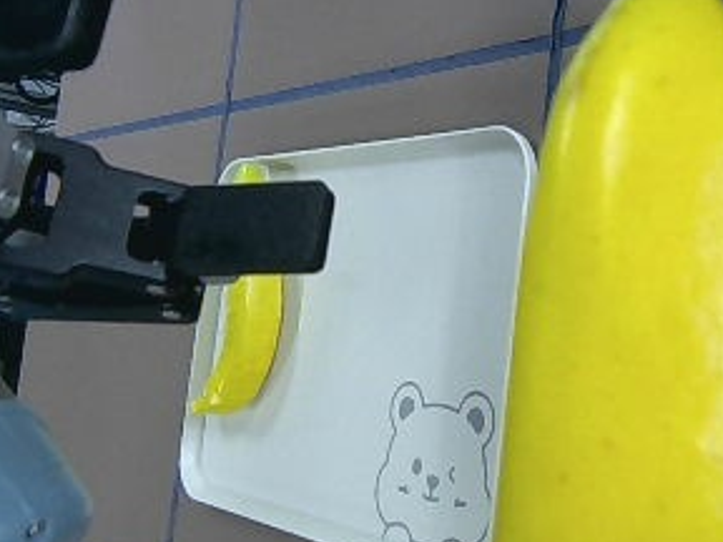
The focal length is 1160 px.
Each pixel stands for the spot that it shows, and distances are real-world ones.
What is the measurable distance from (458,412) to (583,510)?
0.566 metres

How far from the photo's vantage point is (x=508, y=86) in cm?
69.4

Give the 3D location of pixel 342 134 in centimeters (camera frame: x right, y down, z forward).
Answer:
(-1.3, -9.8, 84.2)

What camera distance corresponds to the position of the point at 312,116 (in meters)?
0.883

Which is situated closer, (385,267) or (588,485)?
(588,485)

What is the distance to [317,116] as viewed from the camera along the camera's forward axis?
876 mm

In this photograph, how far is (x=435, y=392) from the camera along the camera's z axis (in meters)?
0.711

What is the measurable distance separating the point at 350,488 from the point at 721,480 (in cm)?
66.2

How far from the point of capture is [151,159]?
1.111 meters

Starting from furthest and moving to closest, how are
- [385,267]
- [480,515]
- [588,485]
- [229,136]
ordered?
[229,136] > [385,267] > [480,515] > [588,485]

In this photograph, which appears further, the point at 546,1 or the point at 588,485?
the point at 546,1

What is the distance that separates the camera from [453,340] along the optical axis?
0.703m

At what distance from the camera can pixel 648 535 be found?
0.408ft

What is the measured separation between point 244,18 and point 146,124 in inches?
7.42

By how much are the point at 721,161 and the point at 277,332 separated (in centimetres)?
73.9

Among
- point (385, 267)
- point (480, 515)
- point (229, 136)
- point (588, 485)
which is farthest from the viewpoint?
point (229, 136)

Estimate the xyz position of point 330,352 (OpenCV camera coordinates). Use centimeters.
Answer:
(-2.1, 5.7, 81.6)

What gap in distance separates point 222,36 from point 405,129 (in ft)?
1.015

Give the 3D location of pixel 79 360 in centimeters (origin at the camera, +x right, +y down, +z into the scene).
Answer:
(-27.2, 8.6, 117.9)

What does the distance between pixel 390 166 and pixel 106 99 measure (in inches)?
21.00

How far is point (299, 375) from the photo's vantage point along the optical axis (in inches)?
33.16

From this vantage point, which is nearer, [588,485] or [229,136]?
[588,485]

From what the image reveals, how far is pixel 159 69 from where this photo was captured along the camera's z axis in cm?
112.9
